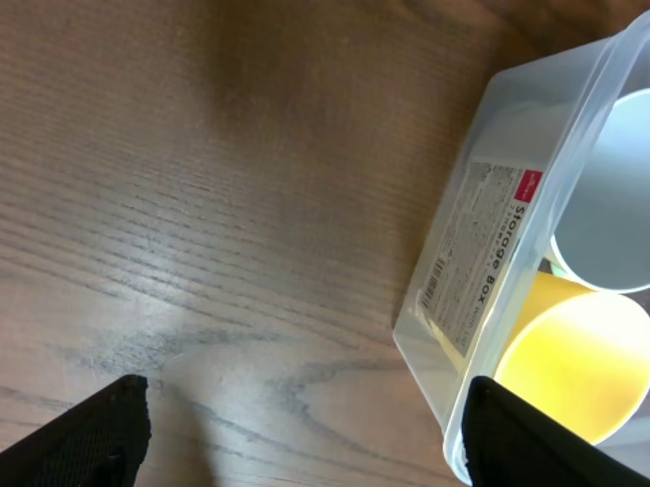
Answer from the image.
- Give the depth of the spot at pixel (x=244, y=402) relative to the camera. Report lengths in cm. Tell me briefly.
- In camera coordinates, the spot at pixel (x=244, y=402) has a depth of 26.0 centimetres.
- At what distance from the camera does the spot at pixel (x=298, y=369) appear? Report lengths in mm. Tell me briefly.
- Relative to the camera, the spot at pixel (x=298, y=369) sits at a depth of 262 millimetres.
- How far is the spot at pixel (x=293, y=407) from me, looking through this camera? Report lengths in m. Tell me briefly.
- Looking through the camera, the spot at pixel (x=293, y=407) is about 0.268 metres away.
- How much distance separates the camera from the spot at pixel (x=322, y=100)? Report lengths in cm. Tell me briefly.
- From where the picture was taken, the spot at pixel (x=322, y=100) is about 22.2 centimetres away.
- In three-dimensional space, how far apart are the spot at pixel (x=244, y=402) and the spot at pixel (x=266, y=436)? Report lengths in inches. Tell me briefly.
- The spot at pixel (x=244, y=402) and the spot at pixel (x=266, y=436) are 1.1 inches apart.
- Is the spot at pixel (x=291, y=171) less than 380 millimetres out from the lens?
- Yes
